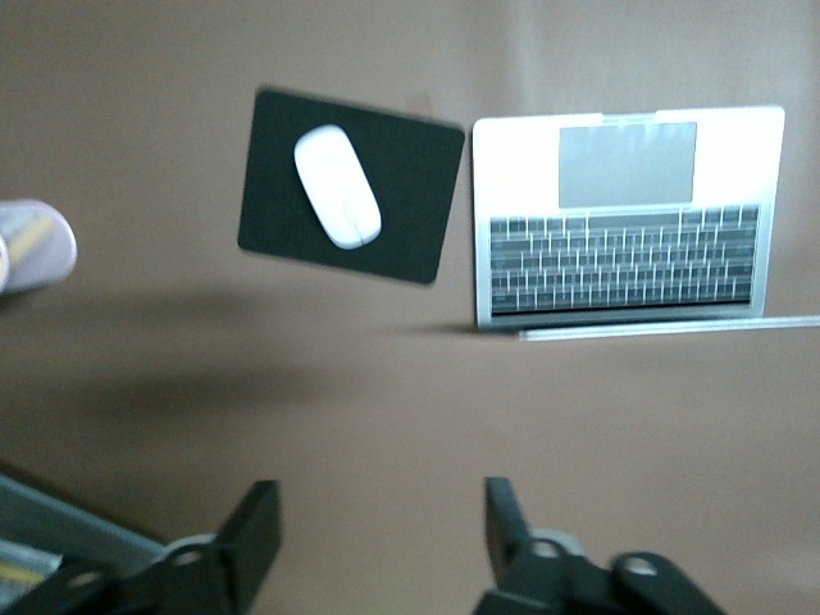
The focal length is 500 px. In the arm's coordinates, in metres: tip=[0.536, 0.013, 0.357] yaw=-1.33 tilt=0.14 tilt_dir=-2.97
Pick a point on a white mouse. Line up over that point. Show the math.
White mouse: at (331, 173)
Going straight down, the gripper lands at: (407, 293)
Gap right in the image ≈ -0.068 m
Gap up in the image ≈ 0.121 m
Image right, in the arm's axes = (cos(yaw), sin(yaw)) = (cos(-1.33), sin(-1.33)) = (0.238, -0.971)
Image up, in the arm's axes = (-sin(yaw), cos(yaw)) = (0.971, 0.238)
Move = gap right · image right + gap up · image up = -0.068 · (0.238, -0.971) + 0.121 · (0.971, 0.238) = (0.101, 0.095) m
Target = tip + move = (0.536, 0.013) + (0.101, 0.095) = (0.637, 0.108) m
Length of the move = √(0.101² + 0.095²) = 0.139 m
Lined up to begin with (within 0.02 m)? 0.139 ≥ 0.02, so no
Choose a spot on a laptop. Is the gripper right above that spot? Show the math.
Laptop: at (613, 218)
Going straight down, the gripper lands at: (407, 293)
Gap right in the image ≈ 0.207 m
Gap up in the image ≈ 0.073 m
Image right, in the arm's axes = (cos(yaw), sin(yaw)) = (cos(-1.33), sin(-1.33)) = (0.238, -0.971)
Image up, in the arm's axes = (-sin(yaw), cos(yaw)) = (0.971, 0.238)
Move = gap right · image right + gap up · image up = 0.207 · (0.238, -0.971) + 0.073 · (0.971, 0.238) = (0.120, -0.184) m
Target = tip + move = (0.536, 0.013) + (0.120, -0.184) = (0.656, -0.171) m
Length of the move = √(0.120² + (-0.184)²) = 0.220 m
Lined up (within 0.02 m)? 0.220 ≥ 0.02, so no
